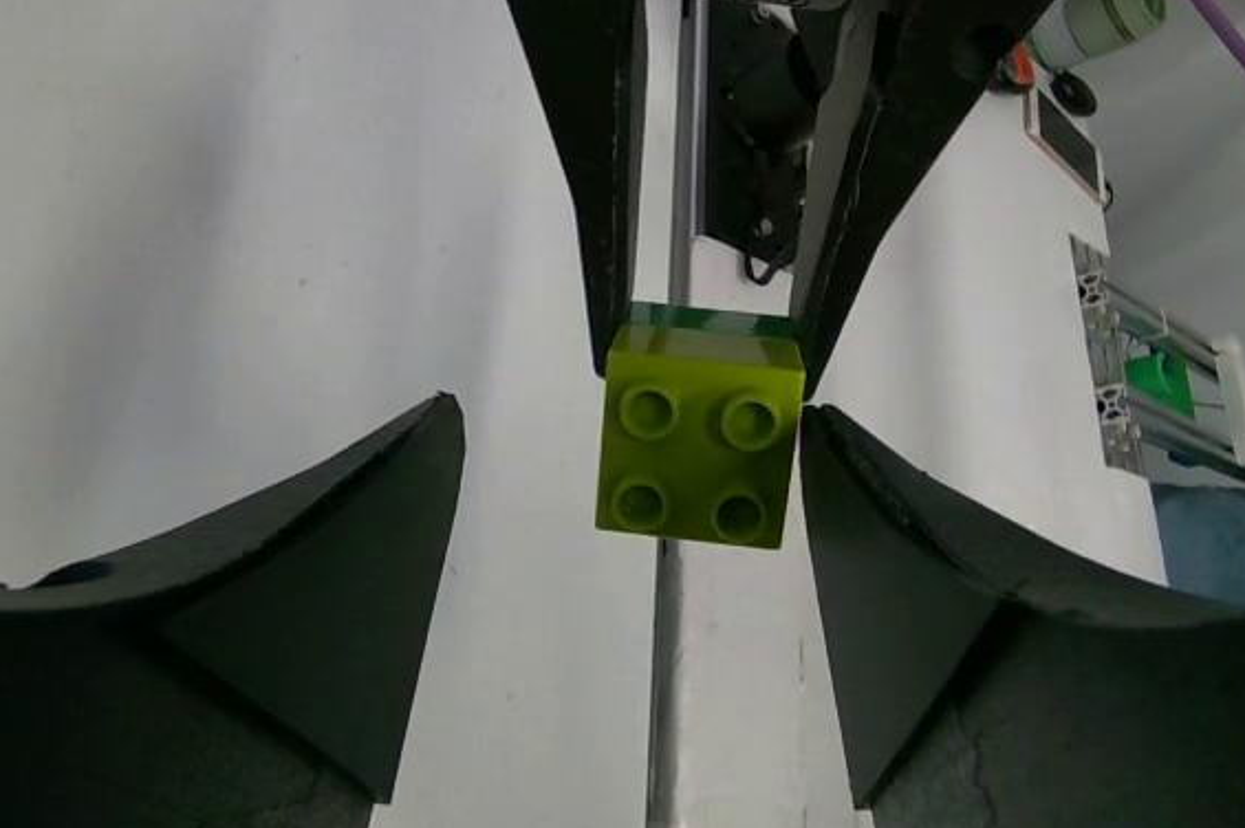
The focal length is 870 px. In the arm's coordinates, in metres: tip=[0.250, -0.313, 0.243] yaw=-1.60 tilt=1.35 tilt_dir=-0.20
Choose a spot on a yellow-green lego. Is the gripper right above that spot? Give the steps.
Yellow-green lego: pixel (701, 410)
Spot straight below the gripper: (628, 418)
Offset right in the picture ~ 0.000 m
Offset up in the picture ~ -0.003 m
Picture right, in the arm's axes = (cos(yaw), sin(yaw)) = (cos(-1.60), sin(-1.60)) = (-0.029, -1.000)
Picture up, in the arm's axes = (-sin(yaw), cos(yaw)) = (1.000, -0.029)
Move = offset right * picture right + offset up * picture up = 0.000 * (-0.029, -1.000) + (-0.003) * (1.000, -0.029) = (-0.003, 0.000) m
Target = tip + move = (0.250, -0.313) + (-0.003, 0.000) = (0.247, -0.313) m
Distance to move = sqrt((-0.003)**2 + 0.000**2) = 0.003 m
Lined up (within 0.02 m)? 0.003 < 0.02, so yes
